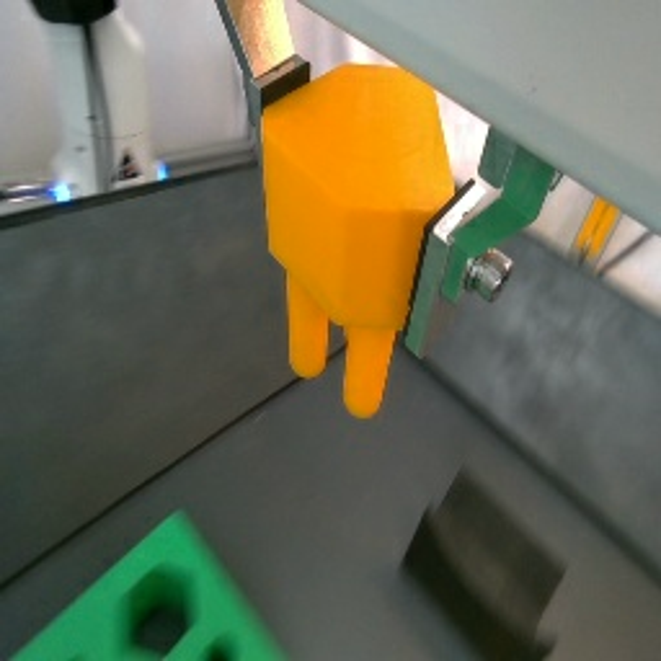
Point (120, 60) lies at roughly 0.490 m from the camera.
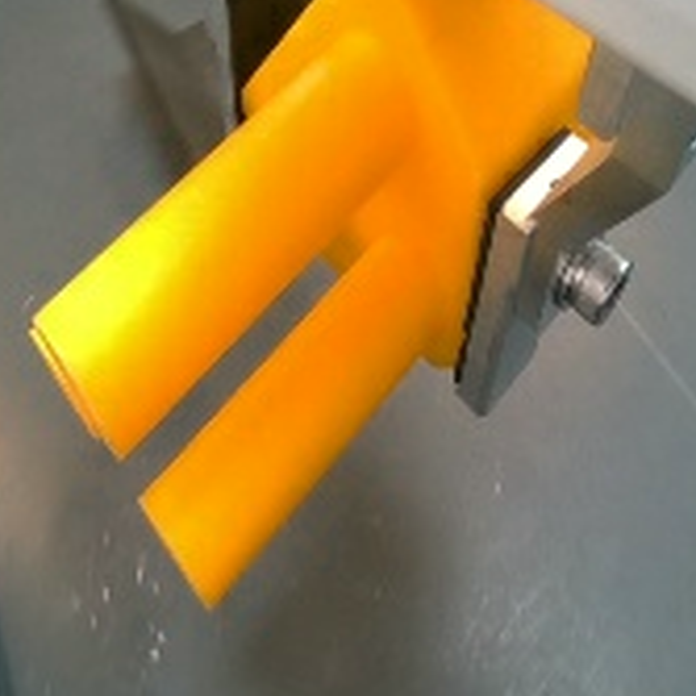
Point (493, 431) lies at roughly 0.238 m from the camera.
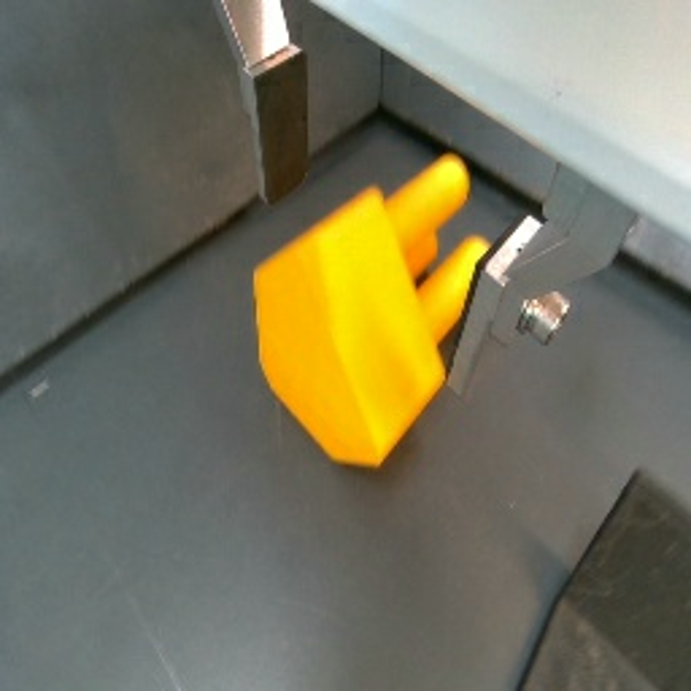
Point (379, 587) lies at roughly 0.149 m from the camera.
